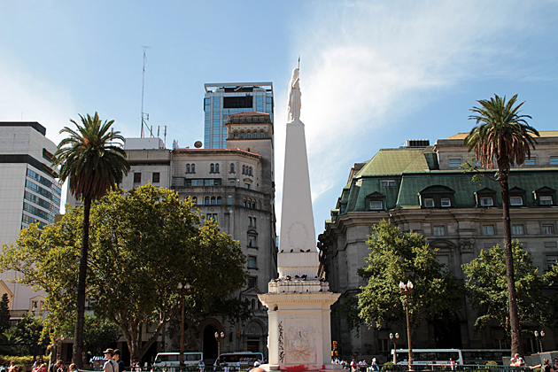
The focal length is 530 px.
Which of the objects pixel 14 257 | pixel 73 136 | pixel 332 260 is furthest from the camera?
pixel 332 260

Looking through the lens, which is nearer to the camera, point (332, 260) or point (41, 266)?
point (41, 266)

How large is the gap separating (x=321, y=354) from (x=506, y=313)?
3089 centimetres

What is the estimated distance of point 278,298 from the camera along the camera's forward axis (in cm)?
1973

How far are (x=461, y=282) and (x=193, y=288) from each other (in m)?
26.7

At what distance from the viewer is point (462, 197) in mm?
55750

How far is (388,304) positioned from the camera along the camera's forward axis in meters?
44.4

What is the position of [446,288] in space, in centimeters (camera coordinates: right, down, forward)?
(1403, 855, 4453)

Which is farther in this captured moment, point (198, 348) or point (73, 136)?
point (198, 348)

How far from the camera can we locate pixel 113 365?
12.6 m

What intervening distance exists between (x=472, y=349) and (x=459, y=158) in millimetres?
23740

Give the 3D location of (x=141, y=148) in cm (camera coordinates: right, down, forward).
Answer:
(-1875, -512, 7250)

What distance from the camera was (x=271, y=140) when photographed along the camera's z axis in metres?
74.4

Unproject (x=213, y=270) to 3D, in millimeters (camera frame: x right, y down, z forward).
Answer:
(-5071, 6501, 40938)

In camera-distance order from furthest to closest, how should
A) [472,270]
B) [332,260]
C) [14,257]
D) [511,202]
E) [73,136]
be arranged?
[332,260] → [511,202] → [472,270] → [14,257] → [73,136]

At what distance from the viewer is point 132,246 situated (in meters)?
36.7

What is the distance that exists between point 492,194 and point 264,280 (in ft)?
89.8

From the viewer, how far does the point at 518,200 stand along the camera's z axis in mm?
55469

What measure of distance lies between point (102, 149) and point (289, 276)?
16.7 m

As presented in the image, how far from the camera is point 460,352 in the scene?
40.7 m

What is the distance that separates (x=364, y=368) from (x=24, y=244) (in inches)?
1050

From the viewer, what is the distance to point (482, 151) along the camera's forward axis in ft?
101

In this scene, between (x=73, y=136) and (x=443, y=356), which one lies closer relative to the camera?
(x=73, y=136)
